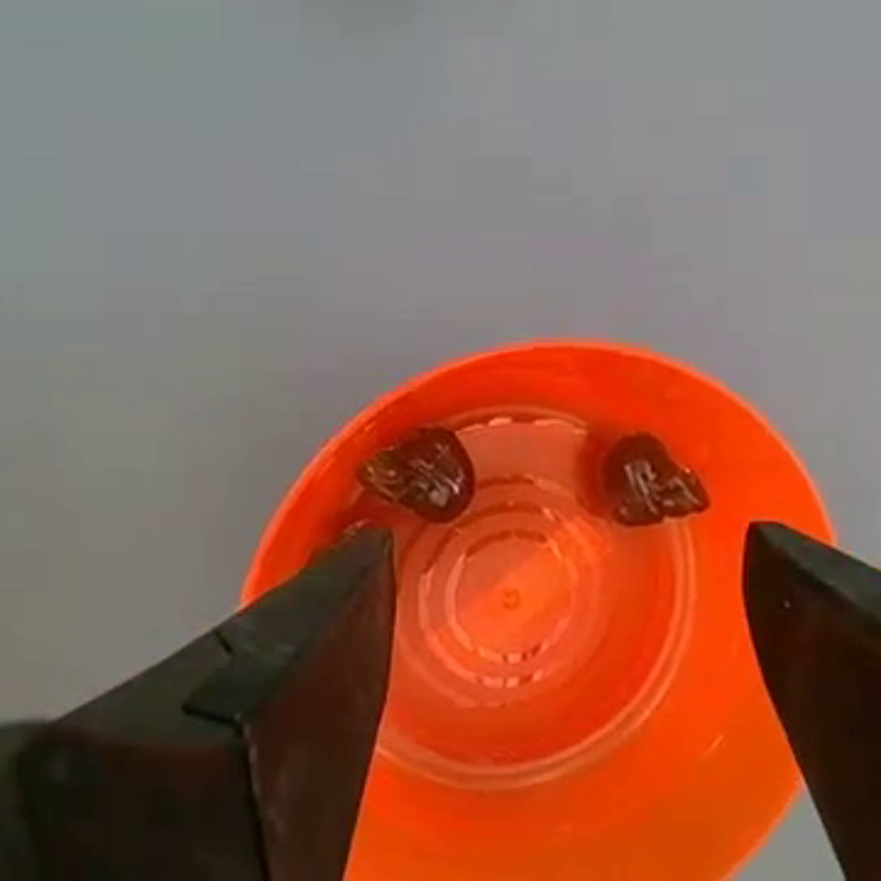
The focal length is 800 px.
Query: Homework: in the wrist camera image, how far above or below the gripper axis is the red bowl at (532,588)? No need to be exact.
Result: 4 cm down
